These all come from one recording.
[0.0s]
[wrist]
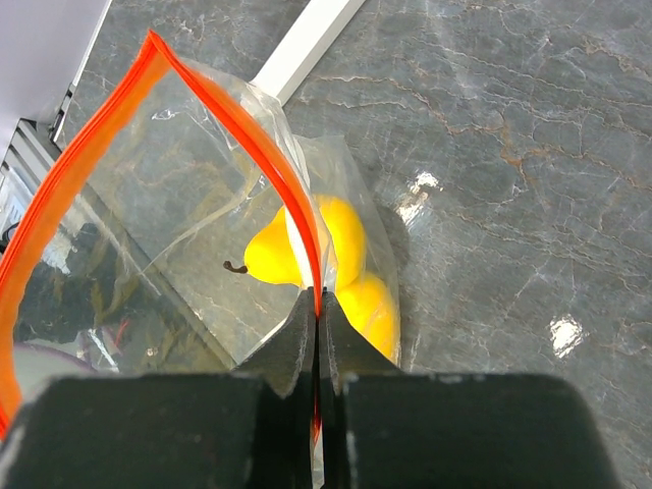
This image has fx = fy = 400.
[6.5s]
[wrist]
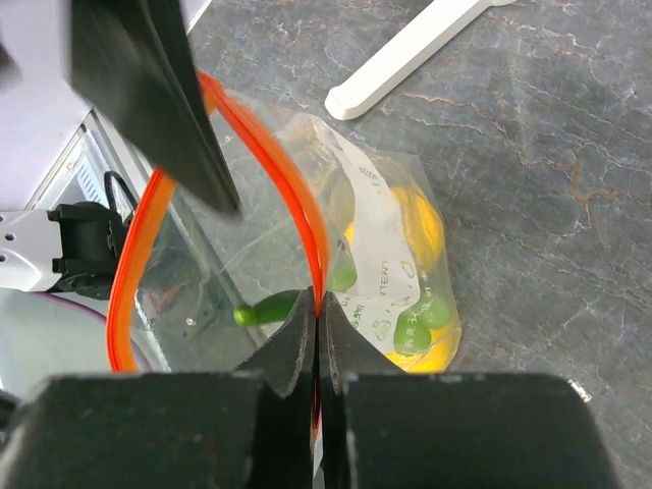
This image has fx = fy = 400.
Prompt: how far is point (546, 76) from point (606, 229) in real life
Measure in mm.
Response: about 128 mm

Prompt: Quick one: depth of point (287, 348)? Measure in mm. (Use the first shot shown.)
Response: about 91 mm

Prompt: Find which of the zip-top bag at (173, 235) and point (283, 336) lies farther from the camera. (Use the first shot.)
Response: the zip-top bag at (173, 235)

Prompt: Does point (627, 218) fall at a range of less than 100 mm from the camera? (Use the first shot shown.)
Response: no

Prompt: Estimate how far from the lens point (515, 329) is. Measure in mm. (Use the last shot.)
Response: about 306 mm

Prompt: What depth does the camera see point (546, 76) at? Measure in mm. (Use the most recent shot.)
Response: about 313 mm

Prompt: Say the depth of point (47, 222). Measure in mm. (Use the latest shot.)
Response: about 352 mm

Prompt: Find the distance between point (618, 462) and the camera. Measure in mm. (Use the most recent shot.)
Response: about 268 mm

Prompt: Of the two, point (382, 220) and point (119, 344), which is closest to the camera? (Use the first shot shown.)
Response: point (382, 220)

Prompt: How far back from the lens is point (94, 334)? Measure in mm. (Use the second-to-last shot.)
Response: about 425 mm

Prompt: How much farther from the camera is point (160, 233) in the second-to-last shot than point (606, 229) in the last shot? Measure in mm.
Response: 151 mm

